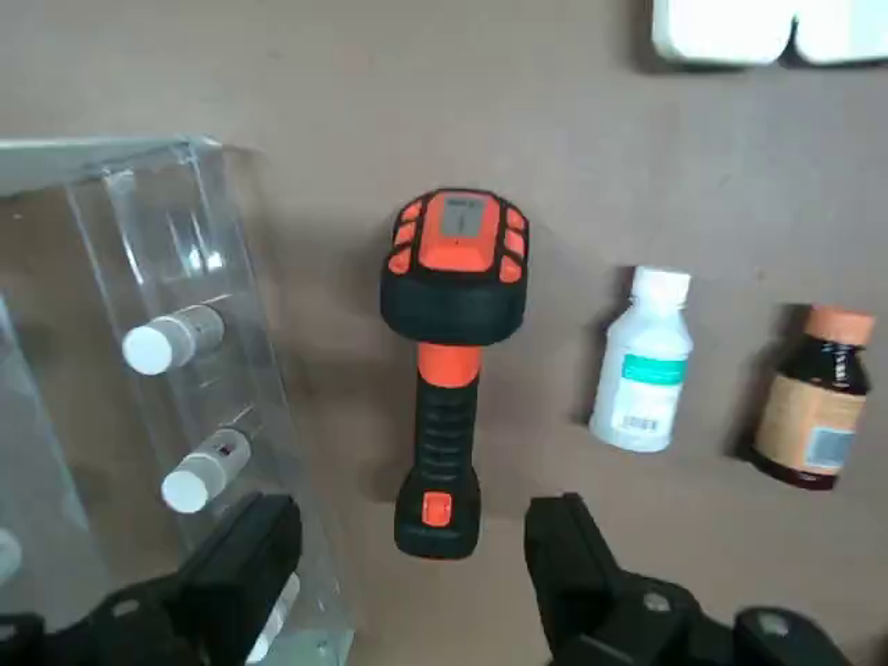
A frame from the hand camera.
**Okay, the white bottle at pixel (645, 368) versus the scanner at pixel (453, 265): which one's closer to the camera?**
The scanner, I think.

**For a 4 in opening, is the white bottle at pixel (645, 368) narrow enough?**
Yes.

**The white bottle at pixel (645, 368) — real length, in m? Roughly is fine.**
0.10 m end to end.

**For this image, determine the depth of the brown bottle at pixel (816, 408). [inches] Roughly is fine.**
The brown bottle at pixel (816, 408) sits about 11 in away.

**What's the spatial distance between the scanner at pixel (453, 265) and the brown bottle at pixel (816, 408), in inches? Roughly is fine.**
Just about 8 in.

